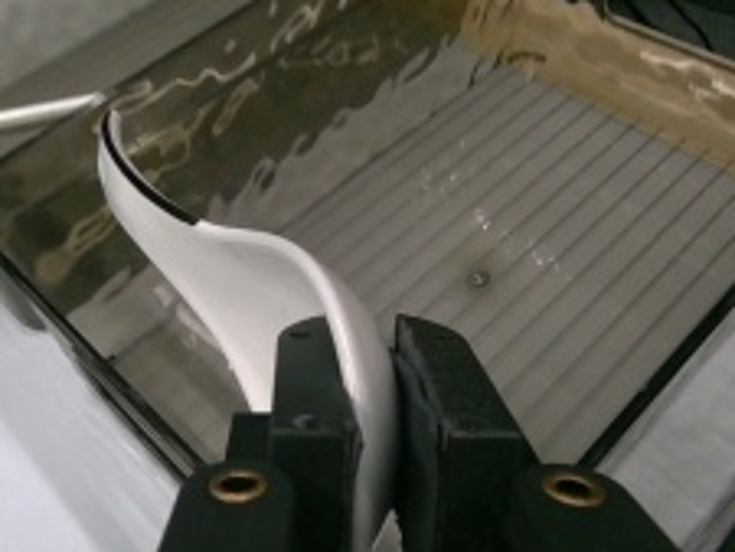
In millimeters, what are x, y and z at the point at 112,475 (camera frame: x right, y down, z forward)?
(-83, 65, 221)

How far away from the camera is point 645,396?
152 mm

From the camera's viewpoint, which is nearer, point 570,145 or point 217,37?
point 217,37

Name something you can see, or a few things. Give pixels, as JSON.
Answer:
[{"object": "white plastic spoon", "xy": [256, 279]}]

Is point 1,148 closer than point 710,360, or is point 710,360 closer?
point 710,360

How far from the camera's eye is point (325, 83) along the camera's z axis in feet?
0.967

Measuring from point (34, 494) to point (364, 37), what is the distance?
21.6 cm

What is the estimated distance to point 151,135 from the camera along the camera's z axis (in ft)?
0.790

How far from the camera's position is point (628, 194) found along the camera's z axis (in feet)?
0.954

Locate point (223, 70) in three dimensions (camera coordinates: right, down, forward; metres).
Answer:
(-0.051, -0.073, 0.252)

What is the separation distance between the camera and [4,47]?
1.121 ft

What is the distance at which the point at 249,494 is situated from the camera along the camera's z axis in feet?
0.216

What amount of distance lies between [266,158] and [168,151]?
50 mm

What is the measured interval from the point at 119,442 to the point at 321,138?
15.2 cm

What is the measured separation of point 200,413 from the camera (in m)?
0.234

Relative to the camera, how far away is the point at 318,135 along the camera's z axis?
0.305 meters

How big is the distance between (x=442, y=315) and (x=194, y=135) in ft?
0.362
